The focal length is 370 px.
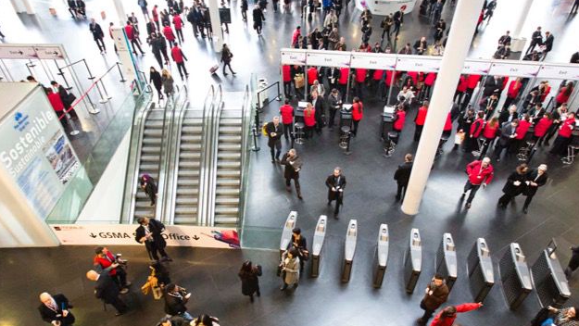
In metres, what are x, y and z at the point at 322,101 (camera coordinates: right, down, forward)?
(1.06, -1.90, 11.76)

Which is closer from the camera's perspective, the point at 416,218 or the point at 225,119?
the point at 416,218

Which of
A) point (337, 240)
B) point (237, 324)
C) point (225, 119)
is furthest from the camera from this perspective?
point (225, 119)

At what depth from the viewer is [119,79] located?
15229 mm

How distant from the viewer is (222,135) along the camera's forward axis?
34.2 ft

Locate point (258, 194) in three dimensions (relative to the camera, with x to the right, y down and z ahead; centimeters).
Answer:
(-79, 86, 987)

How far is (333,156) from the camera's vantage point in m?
11.1

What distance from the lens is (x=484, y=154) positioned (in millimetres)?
10954

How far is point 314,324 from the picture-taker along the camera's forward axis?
6721 mm

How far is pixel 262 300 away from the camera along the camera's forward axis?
7189 mm

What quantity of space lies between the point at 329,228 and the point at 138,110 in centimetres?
632

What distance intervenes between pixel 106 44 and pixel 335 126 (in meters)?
12.4

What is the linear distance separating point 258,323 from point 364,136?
23.1 feet

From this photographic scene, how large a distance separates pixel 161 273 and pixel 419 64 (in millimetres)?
8978

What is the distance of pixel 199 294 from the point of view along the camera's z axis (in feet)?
24.3

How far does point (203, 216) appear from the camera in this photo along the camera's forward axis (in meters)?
9.30

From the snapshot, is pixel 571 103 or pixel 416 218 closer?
pixel 416 218

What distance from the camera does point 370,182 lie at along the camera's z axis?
1008cm

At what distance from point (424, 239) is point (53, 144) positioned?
9.13 metres

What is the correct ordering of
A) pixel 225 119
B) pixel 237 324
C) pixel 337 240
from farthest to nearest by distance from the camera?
1. pixel 225 119
2. pixel 337 240
3. pixel 237 324

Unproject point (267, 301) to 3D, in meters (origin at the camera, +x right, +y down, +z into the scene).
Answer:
(-0.43, 2.72, 7.16)

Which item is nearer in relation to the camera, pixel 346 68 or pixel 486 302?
pixel 486 302

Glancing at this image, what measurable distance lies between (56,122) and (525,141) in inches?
495
